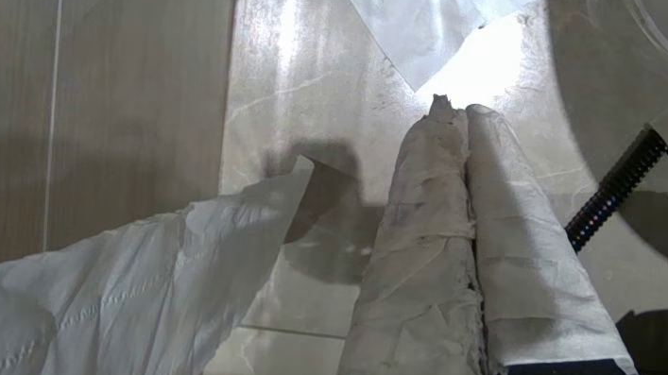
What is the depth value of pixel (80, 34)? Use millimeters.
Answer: 341 mm
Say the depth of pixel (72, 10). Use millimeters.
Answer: 330 mm
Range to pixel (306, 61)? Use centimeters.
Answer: 58.3 cm
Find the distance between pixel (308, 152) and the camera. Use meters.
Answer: 0.591 m
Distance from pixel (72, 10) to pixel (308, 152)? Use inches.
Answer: 11.4 in
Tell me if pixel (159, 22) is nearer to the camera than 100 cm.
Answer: yes
